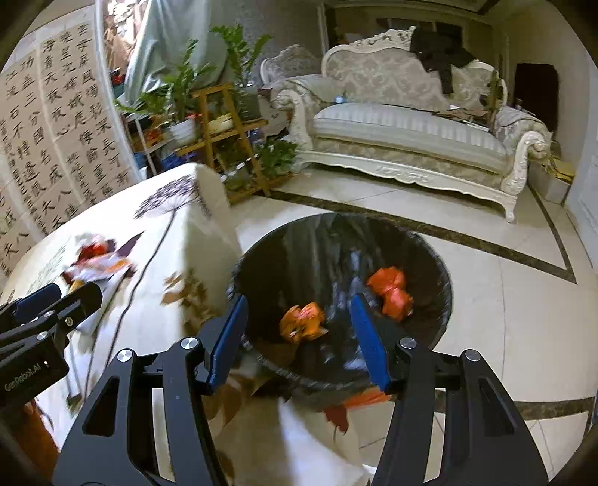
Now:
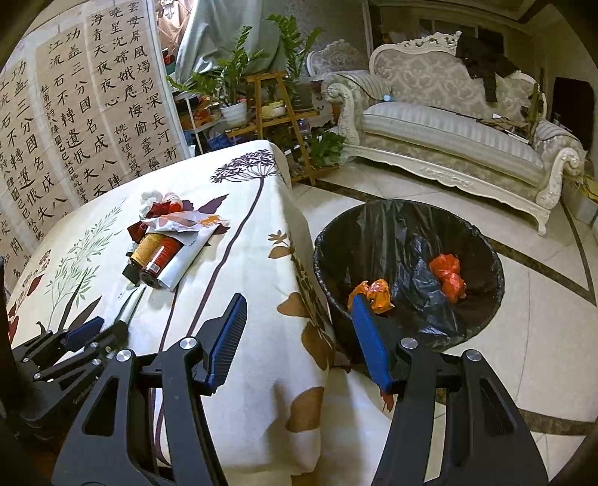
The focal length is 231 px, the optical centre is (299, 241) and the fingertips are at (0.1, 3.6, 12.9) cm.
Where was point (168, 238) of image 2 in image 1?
[86, 285]
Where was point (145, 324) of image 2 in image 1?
[76, 366]
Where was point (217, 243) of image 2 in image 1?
[125, 287]
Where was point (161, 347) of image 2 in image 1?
[86, 387]
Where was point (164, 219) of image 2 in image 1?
[80, 267]
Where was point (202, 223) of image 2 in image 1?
[110, 270]
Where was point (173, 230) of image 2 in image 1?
[85, 279]
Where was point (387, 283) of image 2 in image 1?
[319, 307]
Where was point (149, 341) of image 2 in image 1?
[79, 383]
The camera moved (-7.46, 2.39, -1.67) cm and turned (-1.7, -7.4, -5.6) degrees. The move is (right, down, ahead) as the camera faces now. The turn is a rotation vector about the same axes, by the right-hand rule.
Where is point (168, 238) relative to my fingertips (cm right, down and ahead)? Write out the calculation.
In image 1: (86, 285)
Lens distortion: too large to triangulate
Estimated depth: about 21.3 cm
Right of the camera: about -13.7 cm
Down from the camera: about -0.3 cm
Offset = (right, down, depth) - fingertips = (-13.7, -0.3, 21.3) - (0.1, 3.6, 12.9) = (-13.8, -3.9, 8.4) cm
Is that point where the fingertips would close? no
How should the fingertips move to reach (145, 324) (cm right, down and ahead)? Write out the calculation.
In image 1: (76, 366)
Lens distortion: too large to triangulate
Estimated depth: about 16.1 cm
Right of the camera: about -13.6 cm
Down from the camera: about 7.3 cm
Offset = (right, down, depth) - fingertips = (-13.6, 7.3, 16.1) - (0.1, 3.6, 12.9) = (-13.7, 3.7, 3.2) cm
Is that point where the fingertips would close? no
